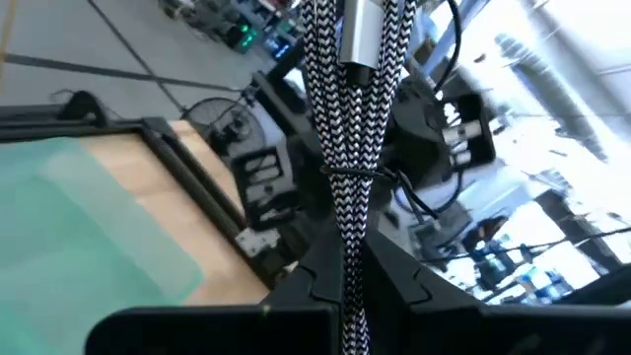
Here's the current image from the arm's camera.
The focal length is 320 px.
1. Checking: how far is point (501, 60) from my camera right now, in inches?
Somewhere near 141.9 inches.
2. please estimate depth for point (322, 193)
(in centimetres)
About 21.7 centimetres.
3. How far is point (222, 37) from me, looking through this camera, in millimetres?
Its depth is about 4224 millimetres.
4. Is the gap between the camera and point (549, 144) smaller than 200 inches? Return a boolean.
True
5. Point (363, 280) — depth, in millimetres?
Around 91 millimetres.
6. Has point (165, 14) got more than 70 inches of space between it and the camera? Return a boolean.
True
